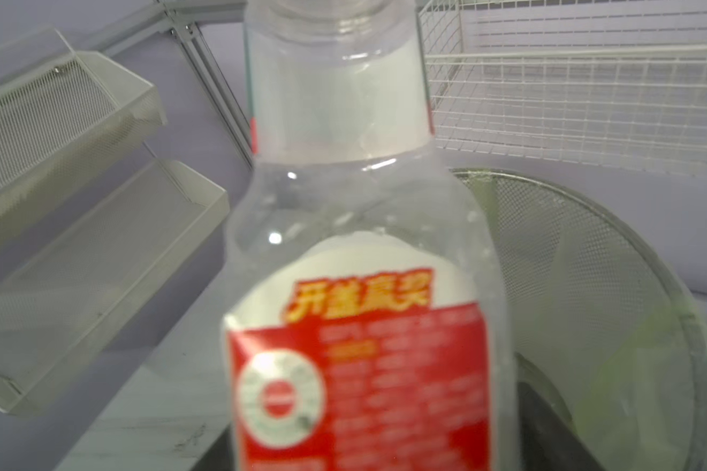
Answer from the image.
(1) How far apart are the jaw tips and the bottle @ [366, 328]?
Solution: The fingertips are 50 mm from the bottle @ [366, 328].
